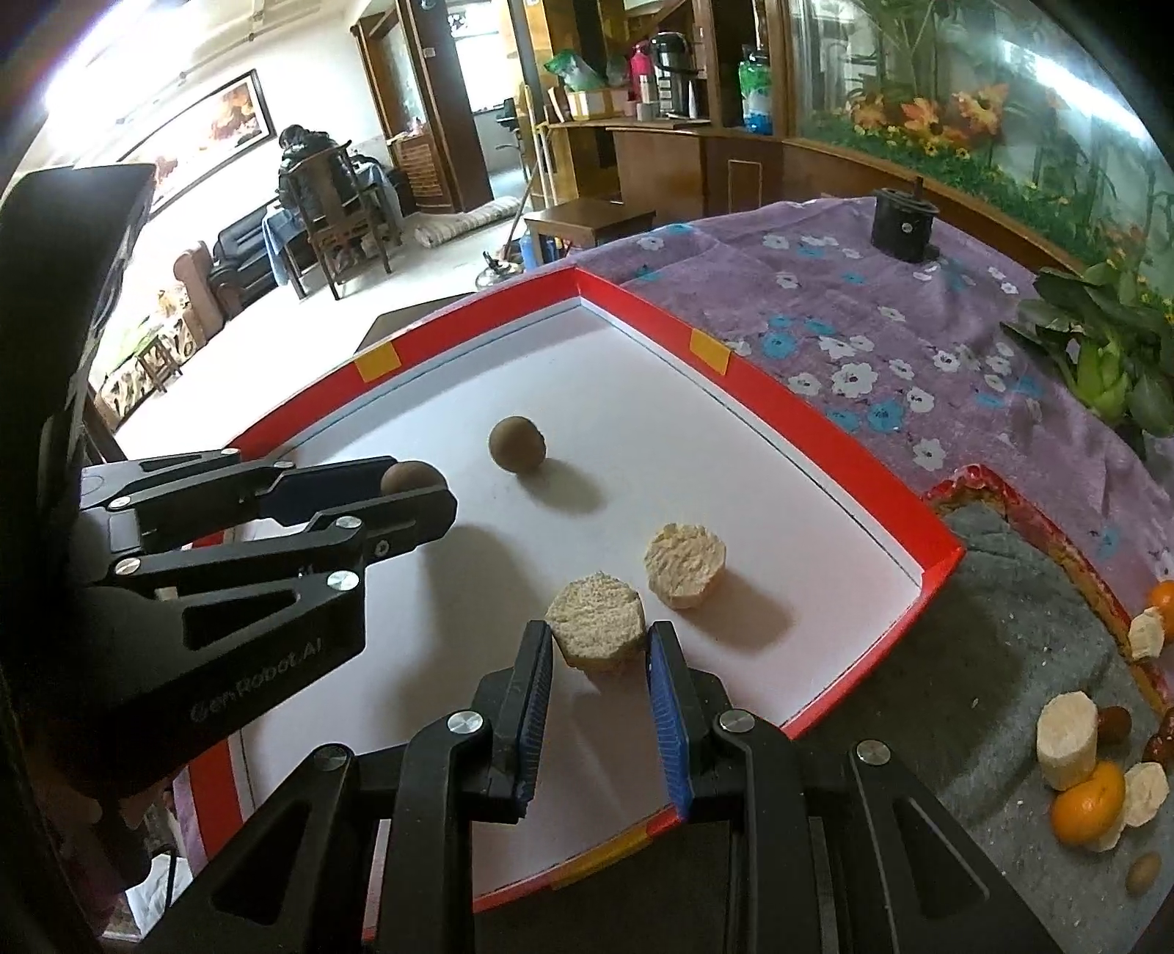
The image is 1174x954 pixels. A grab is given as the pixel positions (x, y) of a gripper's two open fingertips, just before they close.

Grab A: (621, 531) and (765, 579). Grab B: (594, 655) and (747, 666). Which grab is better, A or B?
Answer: A

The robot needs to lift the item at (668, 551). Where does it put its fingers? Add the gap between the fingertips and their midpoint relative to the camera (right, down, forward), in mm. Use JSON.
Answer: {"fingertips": [[613, 569], [752, 586]], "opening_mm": 46, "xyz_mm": [29, 18, 142]}

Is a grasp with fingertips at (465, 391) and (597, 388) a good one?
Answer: No

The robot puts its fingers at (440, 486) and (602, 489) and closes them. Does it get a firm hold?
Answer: No

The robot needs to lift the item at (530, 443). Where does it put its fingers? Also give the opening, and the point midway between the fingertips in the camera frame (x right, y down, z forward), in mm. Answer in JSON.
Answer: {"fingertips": [[447, 464], [604, 457]], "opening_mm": 66, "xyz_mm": [-28, -25, 178]}

